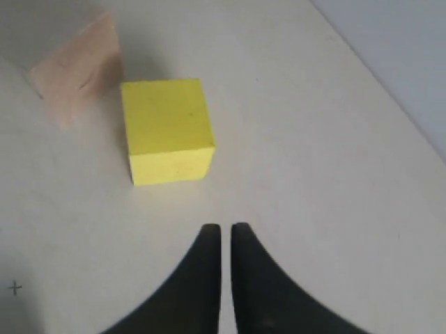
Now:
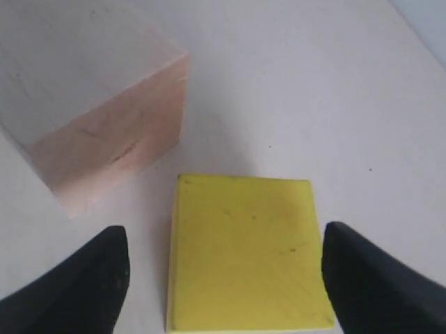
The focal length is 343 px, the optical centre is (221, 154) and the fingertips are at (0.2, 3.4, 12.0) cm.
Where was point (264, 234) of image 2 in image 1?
[173, 107]
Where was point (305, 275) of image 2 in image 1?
[197, 125]
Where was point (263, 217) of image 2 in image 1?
[171, 99]
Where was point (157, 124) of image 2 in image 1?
[103, 60]
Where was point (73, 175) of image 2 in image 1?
[57, 94]
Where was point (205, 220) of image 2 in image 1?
[138, 102]
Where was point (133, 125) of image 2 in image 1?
[87, 61]
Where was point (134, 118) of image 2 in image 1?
[87, 56]
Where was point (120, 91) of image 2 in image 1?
[75, 36]
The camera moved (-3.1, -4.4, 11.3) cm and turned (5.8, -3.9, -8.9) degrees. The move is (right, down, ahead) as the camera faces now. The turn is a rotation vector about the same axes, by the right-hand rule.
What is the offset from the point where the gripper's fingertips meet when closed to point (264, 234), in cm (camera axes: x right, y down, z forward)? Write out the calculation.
In image 1: (173, 107)
Lens distortion: small
With the camera's turn undone = (173, 107) rotated by (-5.8, 3.9, 8.9) degrees = (202, 137)
Disparity in y = 137 - 234 = -97 px
Pixels from centre = 137 - 154 = -17 px
Depth = (focal length * move down - pixels from centre * move ahead) / disparity = (343 * (-4.4) - (-17) * 11.3) / (-97) = (-1509.2 - (-192.1)) / (-97) = -1317.1 / (-97) = 13.6 cm
Right of the camera = (x - centre x) * depth / focal length = (264 - 221) * 13.6 / 343 = 1.7 cm
Down from the camera = (y - centre y) * depth / focal length = (234 - 154) * 13.6 / 343 = 3.2 cm
Offset = (right, down, depth) - fingertips = (1.7, 3.2, 13.6) - (0.2, 3.4, 12.0) = (1.5, -0.2, 1.6) cm
If I closed now, would that point be between the fingertips? no
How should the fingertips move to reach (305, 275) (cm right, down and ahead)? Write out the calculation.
In image 1: (197, 125)
Lens distortion: small
With the camera's turn undone = (197, 125) rotated by (-5.8, 3.9, 8.9) degrees = (222, 158)
Disparity in y = 158 - 275 = -117 px
Pixels from centre = 158 - 154 = 4 px
Depth = (focal length * move down - pixels from centre * move ahead) / disparity = (343 * (-4.4) - 4 * 11.3) / (-117) = (-1509.2 - 45.2) / (-117) = -1554.4 / (-117) = 13.3 cm
Right of the camera = (x - centre x) * depth / focal length = (305 - 221) * 13.3 / 343 = 3.3 cm
Down from the camera = (y - centre y) * depth / focal length = (275 - 154) * 13.3 / 343 = 4.7 cm
Offset = (right, down, depth) - fingertips = (3.3, 4.7, 13.3) - (0.2, 3.4, 12.0) = (3.1, 1.3, 1.3) cm
If I closed now, would that point be between the fingertips? maybe
